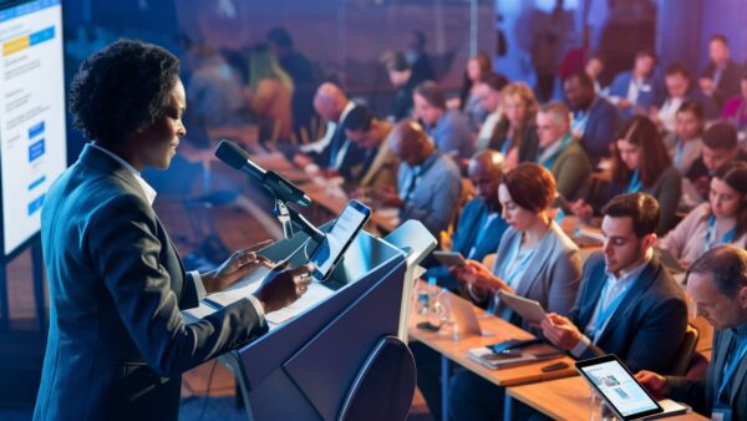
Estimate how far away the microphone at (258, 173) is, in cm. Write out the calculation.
Edge pixels: (217, 144), (309, 206)
True size parallel to the image plane ~ 26.2 cm
Size in the image = sqrt((309 - 217)**2 + (206 - 144)**2) = 111 px
Focal length ~ 970 px
Distance = focal length * true size / size in the image = 970 * 26.2 / 111 = 229.0 cm
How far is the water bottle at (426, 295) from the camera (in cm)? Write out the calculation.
Edge pixels: (427, 281), (426, 315)
True size parallel to the image plane ~ 15.9 cm
Size in the image = sqrt((427 - 426)**2 + (315 - 281)**2) = 34 px
Distance = focal length * true size / size in the image = 970 * 15.9 / 34 = 453.6 cm
